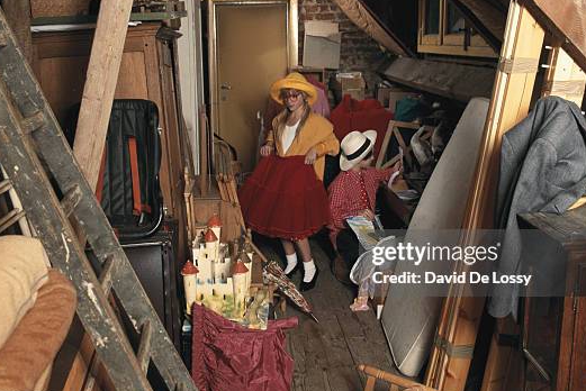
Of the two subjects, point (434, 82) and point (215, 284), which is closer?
point (215, 284)

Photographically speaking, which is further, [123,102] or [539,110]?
[123,102]

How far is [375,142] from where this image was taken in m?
4.48

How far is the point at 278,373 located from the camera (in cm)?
258

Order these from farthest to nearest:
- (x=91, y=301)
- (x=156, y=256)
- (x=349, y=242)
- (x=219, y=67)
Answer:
(x=219, y=67) → (x=349, y=242) → (x=156, y=256) → (x=91, y=301)

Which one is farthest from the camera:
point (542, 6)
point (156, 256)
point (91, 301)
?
point (156, 256)

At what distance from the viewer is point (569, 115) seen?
208 cm

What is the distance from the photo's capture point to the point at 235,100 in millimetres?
6497

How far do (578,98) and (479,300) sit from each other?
87 centimetres

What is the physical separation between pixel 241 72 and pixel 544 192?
4696mm

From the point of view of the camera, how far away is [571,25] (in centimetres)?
210

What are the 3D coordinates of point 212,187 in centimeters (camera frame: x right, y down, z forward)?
(-48, -5, 371)

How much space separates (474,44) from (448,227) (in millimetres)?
1496

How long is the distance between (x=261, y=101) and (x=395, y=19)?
176cm

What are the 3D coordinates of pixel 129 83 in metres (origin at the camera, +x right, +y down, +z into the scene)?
(-0.75, -0.52, 2.87)

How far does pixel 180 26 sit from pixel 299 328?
6.23 ft

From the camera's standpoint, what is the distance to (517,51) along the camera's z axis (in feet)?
7.48

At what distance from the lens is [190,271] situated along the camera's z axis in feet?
8.88

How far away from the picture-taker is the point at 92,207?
66.6 inches

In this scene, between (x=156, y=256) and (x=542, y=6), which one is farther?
(x=156, y=256)

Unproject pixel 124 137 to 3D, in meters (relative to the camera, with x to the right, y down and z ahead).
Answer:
(-0.74, -0.26, 2.74)

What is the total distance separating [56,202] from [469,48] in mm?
3238

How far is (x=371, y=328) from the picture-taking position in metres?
3.57
